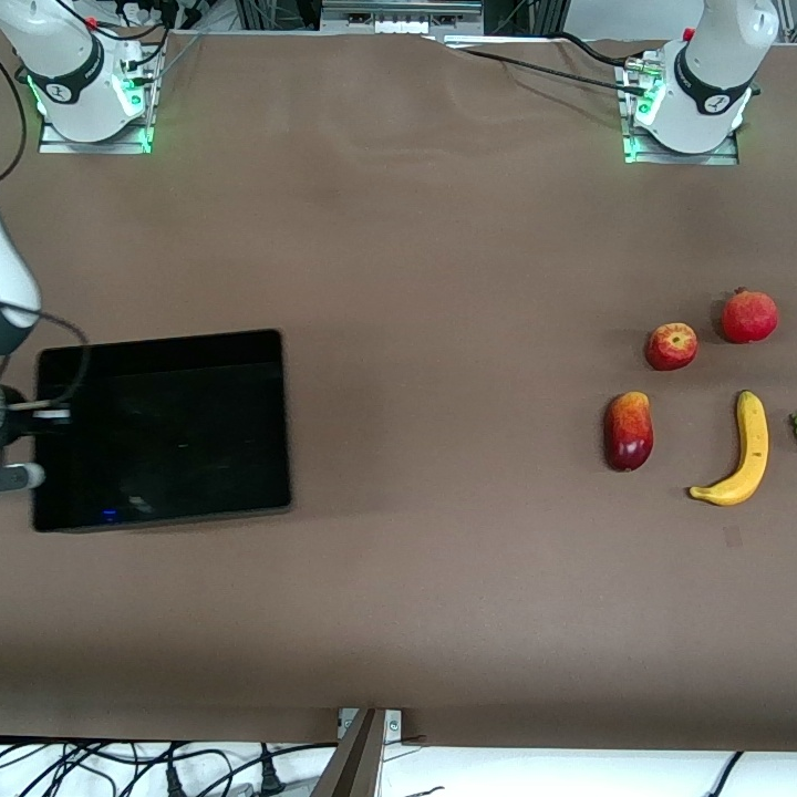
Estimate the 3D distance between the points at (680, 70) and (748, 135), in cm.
19.6
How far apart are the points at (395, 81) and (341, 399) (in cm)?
60.4
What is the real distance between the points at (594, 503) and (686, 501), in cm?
13.3
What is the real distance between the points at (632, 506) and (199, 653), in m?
0.65
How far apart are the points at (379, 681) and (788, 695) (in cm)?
55.4
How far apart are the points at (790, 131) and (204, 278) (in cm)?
105.0
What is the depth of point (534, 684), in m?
0.98
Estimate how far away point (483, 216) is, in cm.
121.6
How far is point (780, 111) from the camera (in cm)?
128.3
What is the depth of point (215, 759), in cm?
95.9
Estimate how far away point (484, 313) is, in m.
1.16
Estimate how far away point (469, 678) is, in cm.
98.2
